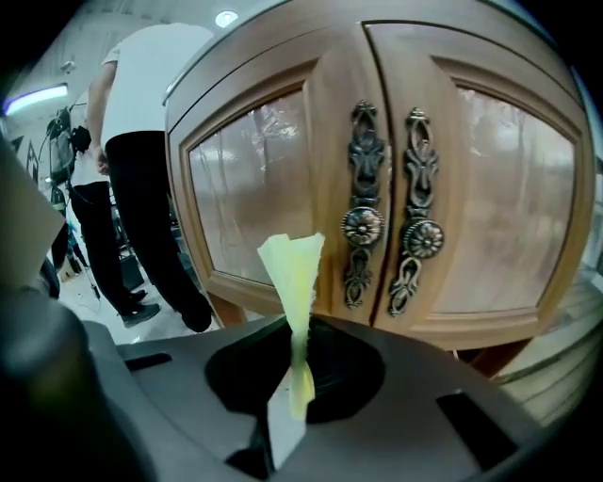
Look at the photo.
**Work out which of the point at (x=202, y=136) and the point at (x=378, y=124) is closer to the camera.**
The point at (x=378, y=124)

**Farther one, the point at (x=330, y=229) or the point at (x=398, y=215)?**
The point at (x=330, y=229)

**Is the point at (x=367, y=293) nearer to the point the photo was taken from than the point at (x=221, y=201)?**
Yes

**What's the straight distance from the point at (x=367, y=293) over to the point at (x=221, y=201)?**
About 16.9 cm

